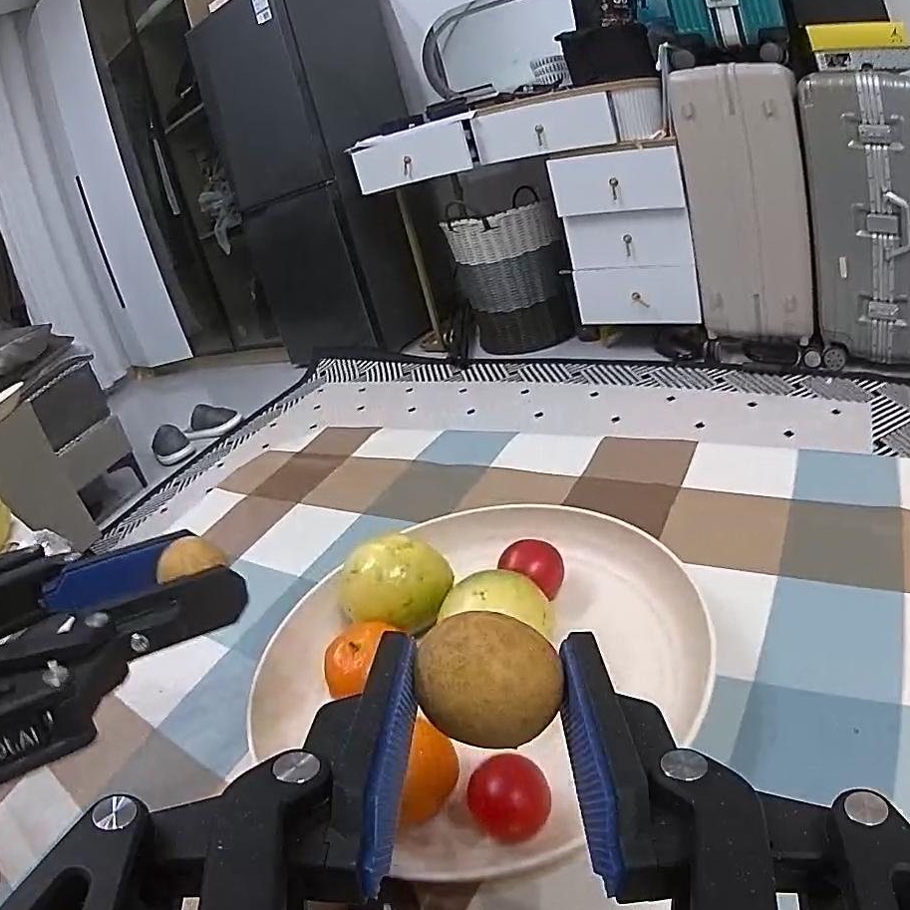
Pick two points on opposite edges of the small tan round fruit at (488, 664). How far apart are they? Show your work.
Actual span ≈ 2.7 cm
Endpoints: (488, 612), (488, 748)
Apparent span = 748 - 612 = 136 px
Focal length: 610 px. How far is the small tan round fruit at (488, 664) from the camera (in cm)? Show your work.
Depth = focal length × actual span / apparent span = 610 × 2.7 / 136 = 12.1 cm
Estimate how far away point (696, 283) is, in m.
1.66
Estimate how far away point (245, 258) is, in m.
2.71
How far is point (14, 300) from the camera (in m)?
3.09
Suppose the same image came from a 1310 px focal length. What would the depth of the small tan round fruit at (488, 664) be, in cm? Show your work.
Depth = focal length × actual span / apparent span = 1310 × 2.7 / 136 = 26.0 cm
